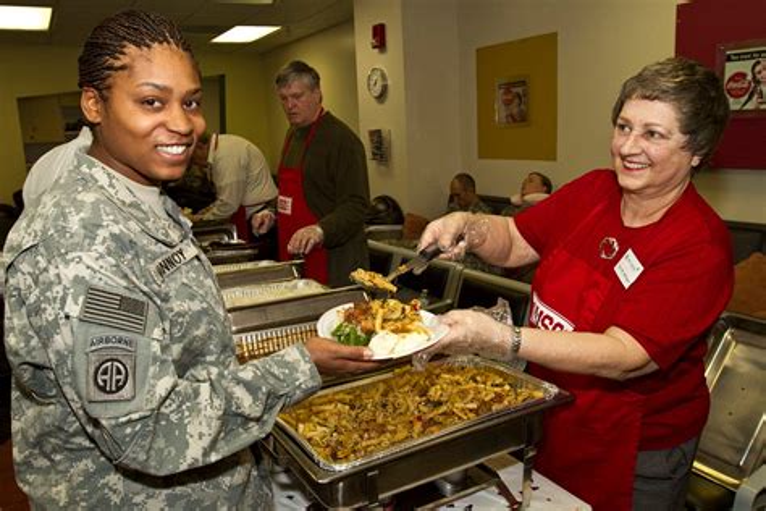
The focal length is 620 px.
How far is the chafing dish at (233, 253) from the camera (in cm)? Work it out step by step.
Endpoints: (205, 253), (258, 250)
True span ~ 23.3 cm
Span in the image = sqrt((258 - 205)**2 + (253 - 250)**2) = 53 px
Depth = focal length * true span / span in the image = 620 * 23.3 / 53 = 272.6 cm
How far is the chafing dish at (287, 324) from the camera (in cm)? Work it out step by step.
Endpoints: (232, 323), (362, 298)
True span ~ 37.0 cm
Span in the image = sqrt((362 - 232)**2 + (323 - 298)**2) = 132 px
Depth = focal length * true span / span in the image = 620 * 37.0 / 132 = 173.8 cm
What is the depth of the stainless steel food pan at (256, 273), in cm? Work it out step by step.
Endpoints: (216, 276), (296, 266)
True span ~ 29.2 cm
Span in the image = sqrt((296 - 216)**2 + (276 - 266)**2) = 81 px
Depth = focal length * true span / span in the image = 620 * 29.2 / 81 = 223.5 cm
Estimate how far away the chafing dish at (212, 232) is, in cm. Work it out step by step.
Endpoints: (193, 234), (236, 230)
True span ~ 22.4 cm
Span in the image = sqrt((236 - 193)**2 + (234 - 230)**2) = 43 px
Depth = focal length * true span / span in the image = 620 * 22.4 / 43 = 323.0 cm
